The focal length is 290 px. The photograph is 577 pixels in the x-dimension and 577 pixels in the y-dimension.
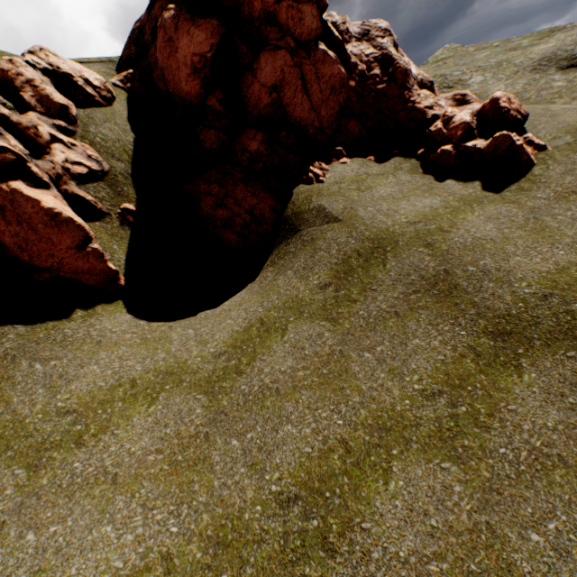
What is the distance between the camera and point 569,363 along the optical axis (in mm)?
4965

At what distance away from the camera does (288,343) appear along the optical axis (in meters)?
6.30

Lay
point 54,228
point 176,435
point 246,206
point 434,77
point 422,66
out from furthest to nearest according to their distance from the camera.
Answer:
point 422,66 → point 434,77 → point 246,206 → point 54,228 → point 176,435

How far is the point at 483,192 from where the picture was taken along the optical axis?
27.6ft

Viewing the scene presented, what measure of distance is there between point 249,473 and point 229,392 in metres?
1.54

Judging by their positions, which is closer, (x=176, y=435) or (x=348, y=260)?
(x=176, y=435)

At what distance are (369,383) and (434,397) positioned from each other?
3.67 feet

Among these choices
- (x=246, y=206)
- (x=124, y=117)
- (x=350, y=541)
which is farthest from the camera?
(x=124, y=117)

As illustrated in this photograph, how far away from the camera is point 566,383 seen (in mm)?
4840

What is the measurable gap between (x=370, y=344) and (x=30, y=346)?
753cm

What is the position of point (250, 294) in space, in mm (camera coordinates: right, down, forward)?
(-1094, 167, 8234)

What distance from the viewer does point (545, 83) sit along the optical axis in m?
22.4

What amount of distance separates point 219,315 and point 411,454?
5441 millimetres

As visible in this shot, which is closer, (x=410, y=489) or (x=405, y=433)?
(x=410, y=489)

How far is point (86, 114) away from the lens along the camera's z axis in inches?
382

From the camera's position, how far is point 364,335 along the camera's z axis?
6133 mm

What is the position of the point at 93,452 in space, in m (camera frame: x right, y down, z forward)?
(-3.47, 2.91, 5.13)

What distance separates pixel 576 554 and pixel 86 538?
21.7 ft

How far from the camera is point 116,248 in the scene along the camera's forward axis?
8.48 metres

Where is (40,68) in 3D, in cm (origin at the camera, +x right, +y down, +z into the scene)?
(-785, -697, 912)

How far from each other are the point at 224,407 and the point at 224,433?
469 mm

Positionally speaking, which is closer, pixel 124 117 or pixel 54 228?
pixel 54 228

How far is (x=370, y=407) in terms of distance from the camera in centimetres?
519
